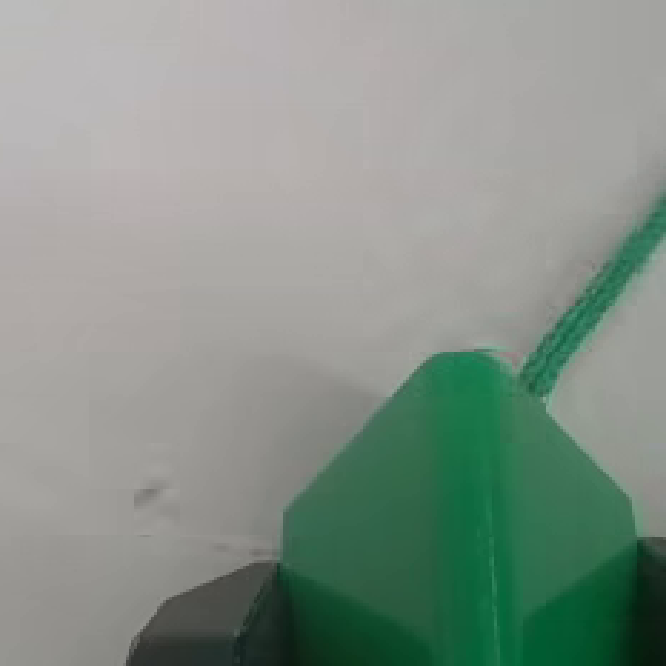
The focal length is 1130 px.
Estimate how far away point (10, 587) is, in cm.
11.5
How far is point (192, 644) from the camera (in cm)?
7.5
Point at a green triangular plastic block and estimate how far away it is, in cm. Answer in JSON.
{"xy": [461, 547], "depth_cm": 7.5}
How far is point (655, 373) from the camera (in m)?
0.106
